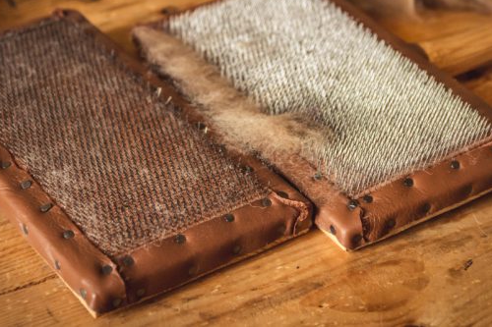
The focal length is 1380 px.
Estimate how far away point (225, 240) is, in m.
0.75
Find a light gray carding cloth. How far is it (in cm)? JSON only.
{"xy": [333, 81], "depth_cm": 86.6}
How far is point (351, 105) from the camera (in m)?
0.84
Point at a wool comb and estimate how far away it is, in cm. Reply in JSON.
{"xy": [337, 108], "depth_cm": 84.3}
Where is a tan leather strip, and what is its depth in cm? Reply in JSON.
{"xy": [214, 244], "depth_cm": 75.1}
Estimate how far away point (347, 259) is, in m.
0.78
